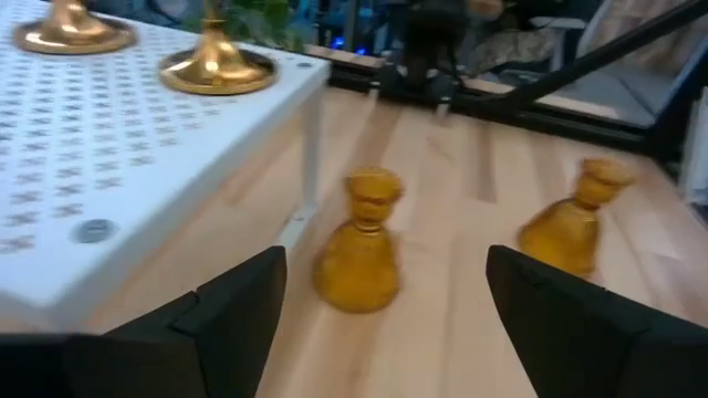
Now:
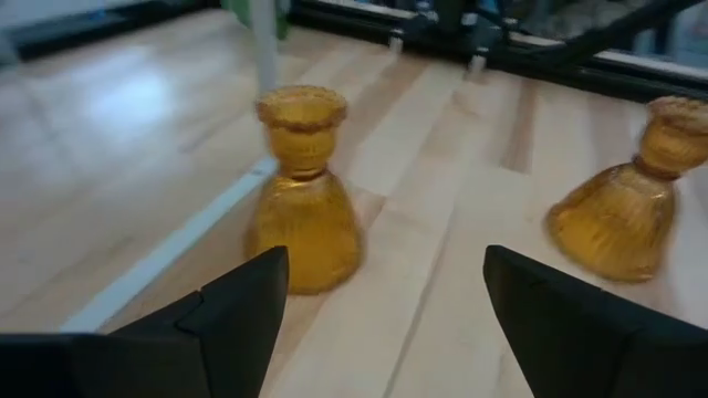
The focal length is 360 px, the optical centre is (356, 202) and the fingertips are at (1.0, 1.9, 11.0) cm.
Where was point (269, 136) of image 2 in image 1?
[351, 205]
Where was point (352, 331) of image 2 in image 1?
[406, 338]
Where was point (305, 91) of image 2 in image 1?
[376, 174]
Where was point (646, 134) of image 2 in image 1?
[579, 180]
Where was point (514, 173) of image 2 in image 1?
[488, 203]
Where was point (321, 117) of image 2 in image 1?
[386, 195]
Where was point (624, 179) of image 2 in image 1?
[567, 210]
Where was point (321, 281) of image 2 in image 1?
[378, 303]
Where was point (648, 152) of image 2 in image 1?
[580, 192]
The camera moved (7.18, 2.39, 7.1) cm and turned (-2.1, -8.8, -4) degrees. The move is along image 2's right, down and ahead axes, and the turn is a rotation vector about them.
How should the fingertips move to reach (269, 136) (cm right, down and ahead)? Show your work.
Same point in image 1: (351, 205)
Lens distortion: small
Without the rotation = (351, 205) rotated by (2.1, 8.8, 4) degrees = (407, 193)
Disparity in x = 407 - 269 = 138 px
Pixels from centre = 407 - 356 = 51 px
Depth = (focal length * move right - pixels from centre * move ahead) / disparity = (360 * 7.18 - 51 * 7.1) / 138 = (2584.8 - 362.1) / 138 = 2222.7 / 138 = 16.1 cm
Right of the camera = (x - centre x) * depth / focal length = (269 - 356) * 16.1 / 360 = -3.9 cm
Down from the camera = (y - centre y) * depth / focal length = (136 - 202) * 16.1 / 360 = -3.0 cm
Offset = (right, down, depth) - fingertips = (-3.9, -3.0, 16.1) - (1.0, 1.9, 11.0) = (-4.9, -4.9, 5.1) cm
If I closed now, would that point be between the fingertips? no
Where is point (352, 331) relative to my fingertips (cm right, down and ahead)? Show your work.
Same point in image 1: (406, 338)
Lens distortion: small
Without the rotation = (406, 338) rotated by (2.1, 8.8, 4) degrees = (453, 332)
Disparity in x = 453 - 352 = 101 px
Pixels from centre = 453 - 356 = 97 px
Depth = (focal length * move right - pixels from centre * move ahead) / disparity = (360 * 7.18 - 97 * 7.1) / 101 = (2584.8 - 688.7) / 101 = 1896.1 / 101 = 18.8 cm
Right of the camera = (x - centre x) * depth / focal length = (352 - 356) * 18.8 / 360 = -0.2 cm
Down from the camera = (y - centre y) * depth / focal length = (331 - 202) * 18.8 / 360 = 6.7 cm
Offset = (right, down, depth) - fingertips = (-0.2, 6.7, 18.8) - (1.0, 1.9, 11.0) = (-1.2, 4.8, 7.8) cm
If I closed now, would that point be between the fingertips? no
